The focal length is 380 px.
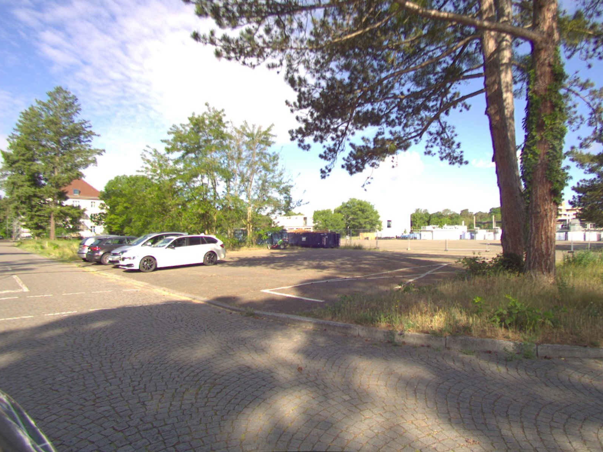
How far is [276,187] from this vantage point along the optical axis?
94.9ft

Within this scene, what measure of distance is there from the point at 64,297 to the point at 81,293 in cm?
62

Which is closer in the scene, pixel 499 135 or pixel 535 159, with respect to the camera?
pixel 535 159

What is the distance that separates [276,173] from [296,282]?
76.3ft

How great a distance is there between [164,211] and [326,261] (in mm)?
14689

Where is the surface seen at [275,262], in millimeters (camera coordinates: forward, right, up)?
(18206, -1260, -1708)

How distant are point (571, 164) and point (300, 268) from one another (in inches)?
376

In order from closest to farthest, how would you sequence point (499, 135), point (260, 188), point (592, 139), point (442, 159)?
1. point (499, 135)
2. point (592, 139)
3. point (442, 159)
4. point (260, 188)

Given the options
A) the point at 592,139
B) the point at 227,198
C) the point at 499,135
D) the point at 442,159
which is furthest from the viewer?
the point at 227,198

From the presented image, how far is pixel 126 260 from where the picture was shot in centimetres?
1539

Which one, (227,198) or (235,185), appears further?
(235,185)

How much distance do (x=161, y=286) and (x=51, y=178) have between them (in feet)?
240

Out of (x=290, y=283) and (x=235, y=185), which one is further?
(x=235, y=185)

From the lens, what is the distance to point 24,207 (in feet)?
237

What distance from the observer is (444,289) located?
804 centimetres

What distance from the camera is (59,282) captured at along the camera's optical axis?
12.3 m

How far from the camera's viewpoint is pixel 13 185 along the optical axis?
70.2m

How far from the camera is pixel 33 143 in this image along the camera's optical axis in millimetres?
72315

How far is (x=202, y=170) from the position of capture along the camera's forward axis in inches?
967

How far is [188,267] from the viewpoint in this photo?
1719cm

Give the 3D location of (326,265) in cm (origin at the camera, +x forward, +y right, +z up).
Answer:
(1576, 105, -163)

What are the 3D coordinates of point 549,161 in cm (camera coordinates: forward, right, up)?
(880, 591, 151)

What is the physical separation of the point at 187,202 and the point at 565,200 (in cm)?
2493
